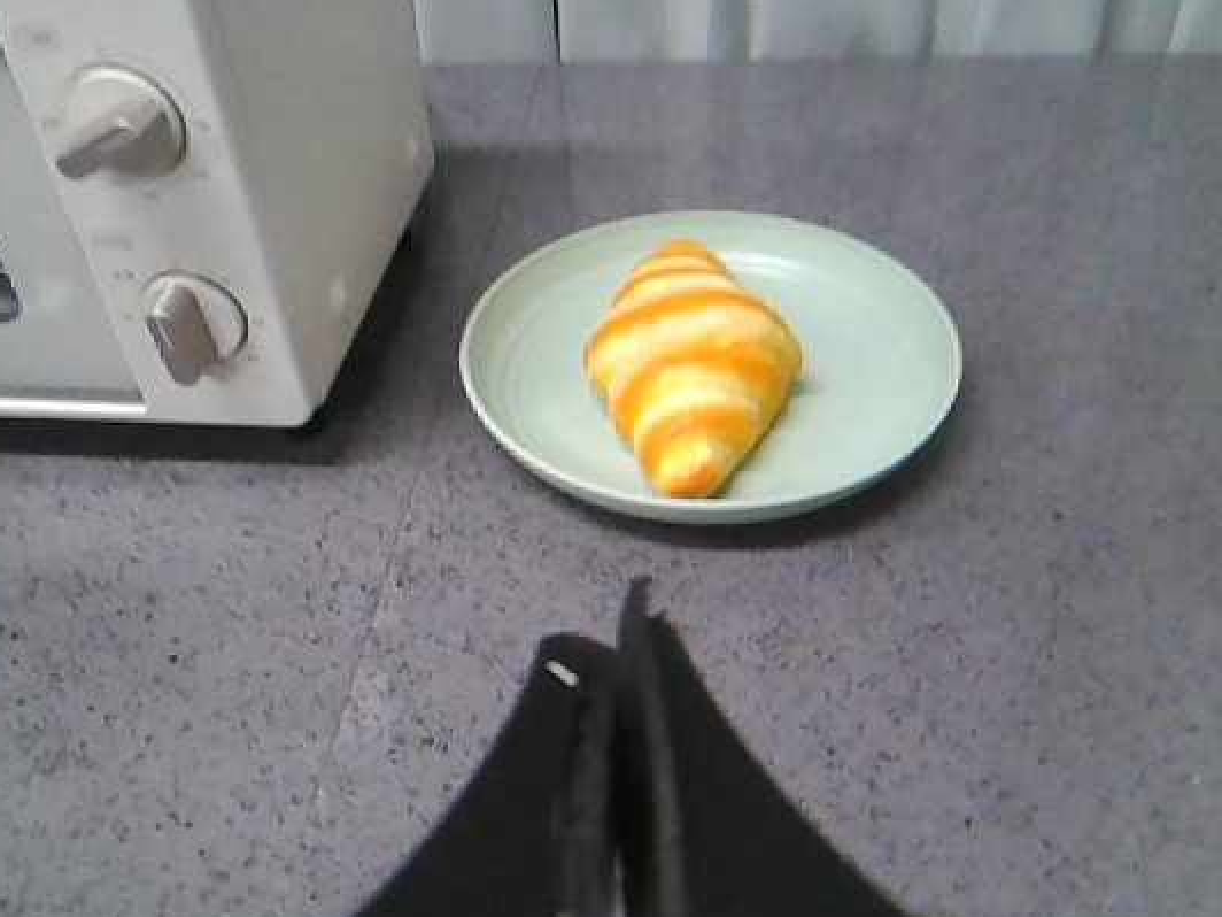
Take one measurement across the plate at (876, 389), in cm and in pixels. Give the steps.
Real size ~ 19.2 cm
Edges: (460, 367), (961, 367)
Size in pixels = 961 - 460 = 501 px
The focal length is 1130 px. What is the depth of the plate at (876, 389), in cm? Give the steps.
Depth = focal length * real size / size in pixels = 1130 * 19.2 / 501 = 43.3 cm
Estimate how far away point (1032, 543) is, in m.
0.396
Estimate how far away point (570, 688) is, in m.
0.098
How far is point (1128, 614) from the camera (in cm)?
37.1
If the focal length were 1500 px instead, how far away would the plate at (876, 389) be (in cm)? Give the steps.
Depth = focal length * real size / size in pixels = 1500 * 19.2 / 501 = 57.5 cm
